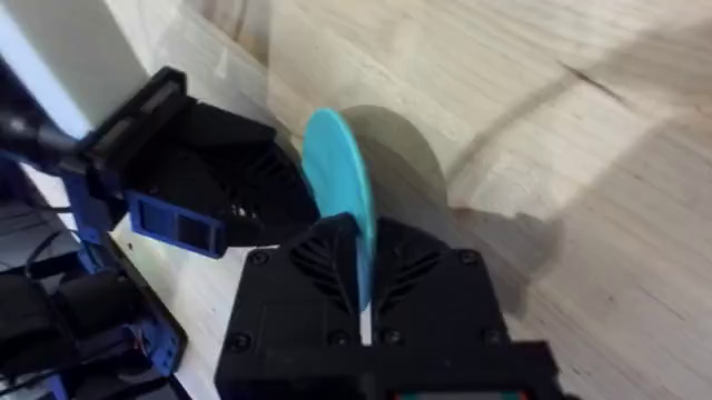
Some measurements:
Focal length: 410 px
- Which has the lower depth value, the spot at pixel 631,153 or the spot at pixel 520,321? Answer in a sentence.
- From the camera's viewpoint, the closer of the spot at pixel 631,153 and the spot at pixel 520,321 is the spot at pixel 631,153.
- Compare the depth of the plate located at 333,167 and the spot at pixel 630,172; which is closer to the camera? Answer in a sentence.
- When the plate located at 333,167 and the spot at pixel 630,172 are compared by distance to the camera, the closer is the spot at pixel 630,172.
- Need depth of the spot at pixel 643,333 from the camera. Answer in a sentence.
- As far as I can tell, the spot at pixel 643,333 is 18.2 centimeters from the camera.
